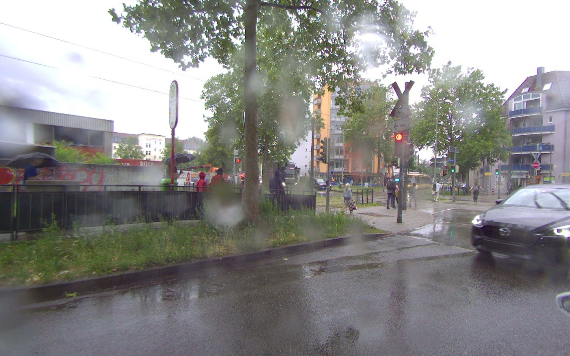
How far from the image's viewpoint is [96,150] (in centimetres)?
1675

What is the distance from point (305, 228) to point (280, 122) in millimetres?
21654

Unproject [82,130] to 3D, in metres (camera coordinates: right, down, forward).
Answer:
(-16.12, -3.71, 22.96)

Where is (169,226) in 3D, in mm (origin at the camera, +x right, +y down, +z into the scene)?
(-2348, 893, 5825)

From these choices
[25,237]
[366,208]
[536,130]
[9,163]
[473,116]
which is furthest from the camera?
[536,130]

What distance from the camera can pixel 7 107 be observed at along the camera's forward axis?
17.0m

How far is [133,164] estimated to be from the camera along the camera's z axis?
17517mm

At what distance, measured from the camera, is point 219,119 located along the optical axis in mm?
26235

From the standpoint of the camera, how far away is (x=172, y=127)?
7523 millimetres

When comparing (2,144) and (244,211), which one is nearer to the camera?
(244,211)

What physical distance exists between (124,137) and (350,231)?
57.8 meters

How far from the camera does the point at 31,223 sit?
5568mm

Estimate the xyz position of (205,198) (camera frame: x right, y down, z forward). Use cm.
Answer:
(-182, 39, 652)

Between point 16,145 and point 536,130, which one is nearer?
point 16,145

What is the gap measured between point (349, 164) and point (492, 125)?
33.2 meters

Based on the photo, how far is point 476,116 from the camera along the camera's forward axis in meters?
39.8

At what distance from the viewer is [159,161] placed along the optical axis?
774 centimetres

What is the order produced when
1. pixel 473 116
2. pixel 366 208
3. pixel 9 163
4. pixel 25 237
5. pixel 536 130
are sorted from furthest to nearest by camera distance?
pixel 536 130, pixel 473 116, pixel 366 208, pixel 9 163, pixel 25 237

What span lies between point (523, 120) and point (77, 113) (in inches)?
2249

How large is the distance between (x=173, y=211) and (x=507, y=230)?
7.40 meters

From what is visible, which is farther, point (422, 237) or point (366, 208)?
point (366, 208)

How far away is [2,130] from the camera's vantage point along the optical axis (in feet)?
55.6

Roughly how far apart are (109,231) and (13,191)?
1705 millimetres
